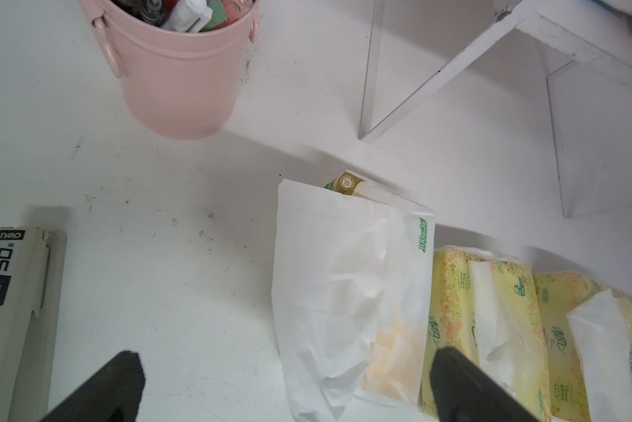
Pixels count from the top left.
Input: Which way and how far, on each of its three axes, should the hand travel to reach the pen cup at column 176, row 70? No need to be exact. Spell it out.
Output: Left by six centimetres, up by seven centimetres and forward by twelve centimetres.
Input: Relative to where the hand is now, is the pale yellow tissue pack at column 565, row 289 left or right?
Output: Right.
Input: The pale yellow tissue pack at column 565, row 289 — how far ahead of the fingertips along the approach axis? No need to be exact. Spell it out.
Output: Sixteen centimetres.
